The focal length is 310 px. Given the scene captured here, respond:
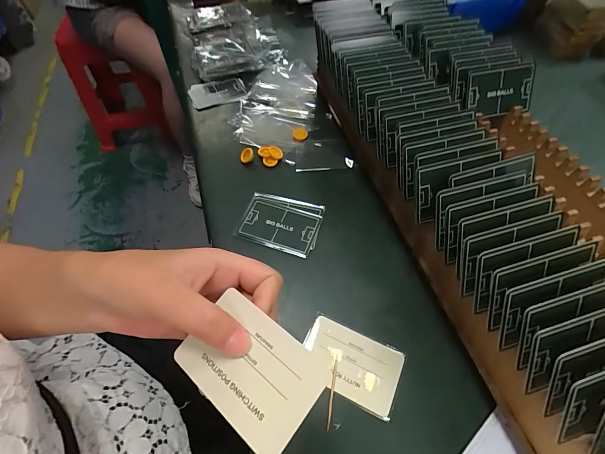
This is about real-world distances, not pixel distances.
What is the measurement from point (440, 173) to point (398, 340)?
15.5 centimetres

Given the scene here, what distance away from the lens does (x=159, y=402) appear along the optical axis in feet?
1.12

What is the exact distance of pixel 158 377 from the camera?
0.38 meters

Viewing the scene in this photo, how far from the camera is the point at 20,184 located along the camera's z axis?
1.43 m

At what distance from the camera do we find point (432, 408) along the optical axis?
260 mm

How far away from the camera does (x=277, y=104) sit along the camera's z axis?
0.48 meters

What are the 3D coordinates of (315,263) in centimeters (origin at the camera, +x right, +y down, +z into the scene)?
(1.3, 3.8, 33.1)

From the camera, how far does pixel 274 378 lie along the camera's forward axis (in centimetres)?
17.1

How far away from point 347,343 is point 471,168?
186 millimetres

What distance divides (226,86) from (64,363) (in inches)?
17.12

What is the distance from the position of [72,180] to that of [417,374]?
1686 millimetres

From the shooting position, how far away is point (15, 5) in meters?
1.90

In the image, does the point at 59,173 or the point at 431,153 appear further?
the point at 59,173

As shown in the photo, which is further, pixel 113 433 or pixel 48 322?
pixel 113 433

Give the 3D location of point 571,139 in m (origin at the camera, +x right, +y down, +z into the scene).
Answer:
(0.345, -0.112, 0.404)

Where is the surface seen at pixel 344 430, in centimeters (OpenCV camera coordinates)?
(3.3, 16.2, 25.0)

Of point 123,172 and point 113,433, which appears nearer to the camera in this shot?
point 113,433

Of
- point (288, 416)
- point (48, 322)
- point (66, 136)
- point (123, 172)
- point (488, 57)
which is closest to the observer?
point (288, 416)

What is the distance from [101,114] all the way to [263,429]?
1.59 m

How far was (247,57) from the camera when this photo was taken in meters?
0.51

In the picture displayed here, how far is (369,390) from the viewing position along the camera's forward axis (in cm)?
26.5

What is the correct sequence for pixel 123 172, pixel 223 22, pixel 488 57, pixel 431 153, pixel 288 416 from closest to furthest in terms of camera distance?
pixel 288 416
pixel 431 153
pixel 488 57
pixel 223 22
pixel 123 172

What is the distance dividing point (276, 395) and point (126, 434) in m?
0.23
